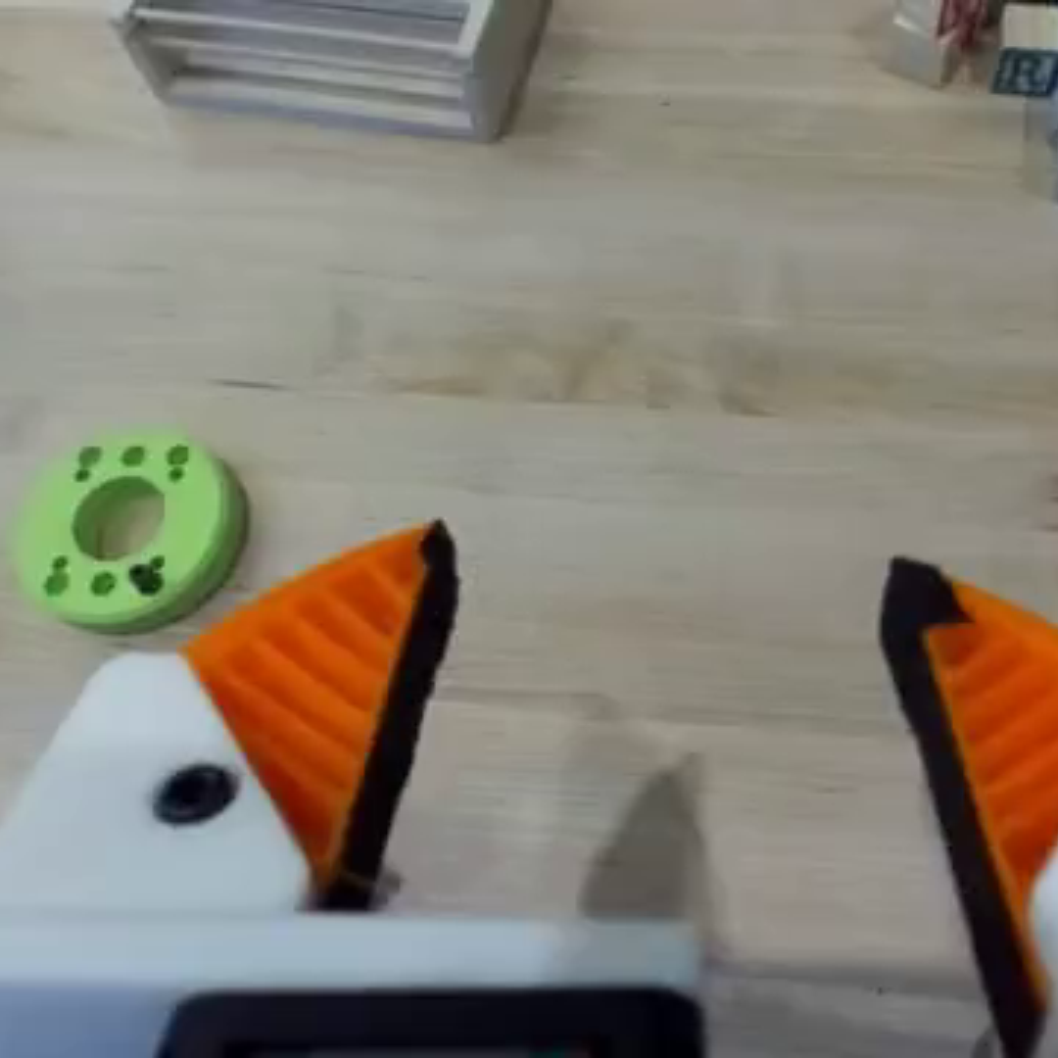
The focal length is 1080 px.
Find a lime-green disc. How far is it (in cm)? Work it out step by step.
Location: (107, 589)
Opposite edges: (16, 533), (245, 533)
Apparent span = 245 - 16 = 229 px
Physical span: about 9.1 cm
Depth = focal length * physical span / apparent span = 1080 * 9.1 / 229 = 42.9 cm
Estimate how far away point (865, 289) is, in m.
0.49
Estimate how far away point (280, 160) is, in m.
0.54
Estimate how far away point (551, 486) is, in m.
0.46
